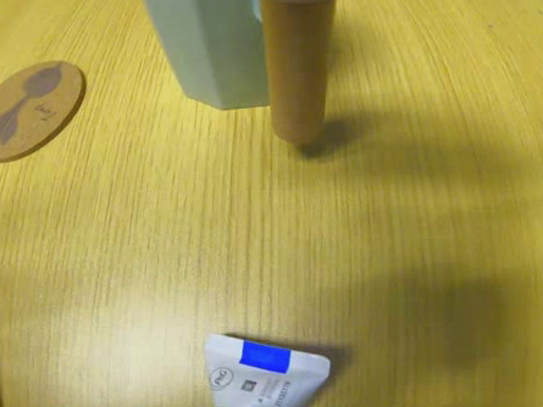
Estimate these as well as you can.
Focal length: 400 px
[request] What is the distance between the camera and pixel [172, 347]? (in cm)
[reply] Its depth is about 15.0cm.
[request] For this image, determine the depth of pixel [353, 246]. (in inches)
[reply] It's 6.6in away.
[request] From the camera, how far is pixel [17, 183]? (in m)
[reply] 0.185m.
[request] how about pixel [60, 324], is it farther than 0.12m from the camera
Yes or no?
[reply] yes
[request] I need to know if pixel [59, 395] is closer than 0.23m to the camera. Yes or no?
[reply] yes
